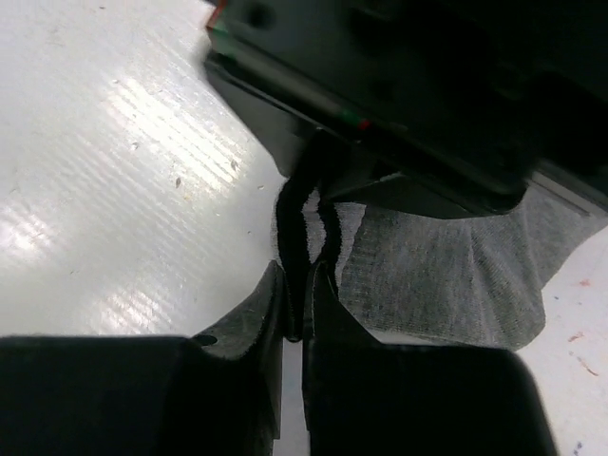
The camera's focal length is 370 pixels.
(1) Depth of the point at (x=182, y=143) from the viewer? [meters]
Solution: 0.155 m.
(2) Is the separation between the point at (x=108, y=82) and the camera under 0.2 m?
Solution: Yes.
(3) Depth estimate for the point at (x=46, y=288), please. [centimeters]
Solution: 14.1 cm.
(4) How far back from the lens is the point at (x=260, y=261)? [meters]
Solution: 0.157 m.
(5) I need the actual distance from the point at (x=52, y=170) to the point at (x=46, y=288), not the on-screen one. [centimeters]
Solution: 4.6 cm.
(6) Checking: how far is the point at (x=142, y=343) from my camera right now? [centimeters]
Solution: 3.4 cm.
